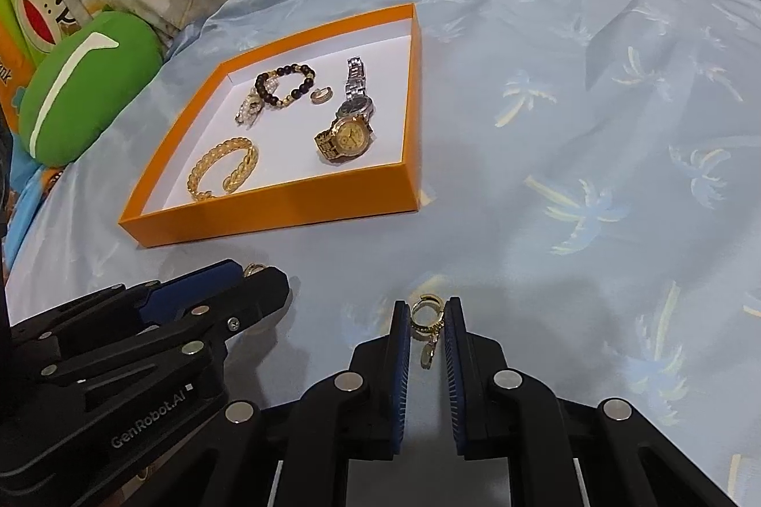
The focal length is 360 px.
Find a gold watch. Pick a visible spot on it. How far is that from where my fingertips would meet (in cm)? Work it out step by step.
Where the fingertips would meet: at (431, 323), depth ≈ 12.9 cm
Gold watch: at (347, 138), depth ≈ 19.2 cm
Ahead = object depth - fingertip depth = 19.2 - 12.9 = 6.3 cm
Right of the fingertips ≈ -4.6 cm
Down from the fingertips ≈ -8.5 cm
Straight-line distance = √(ahead² + right² + down²) = √(6.3² + (-4.6)² + (-8.5)²) = 11.5 cm
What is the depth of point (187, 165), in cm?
24.4
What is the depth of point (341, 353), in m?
0.134
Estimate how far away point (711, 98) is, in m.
0.180
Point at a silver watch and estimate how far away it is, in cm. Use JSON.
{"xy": [357, 104], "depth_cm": 22.0}
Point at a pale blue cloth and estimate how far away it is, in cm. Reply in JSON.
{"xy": [654, 177], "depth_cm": 15.2}
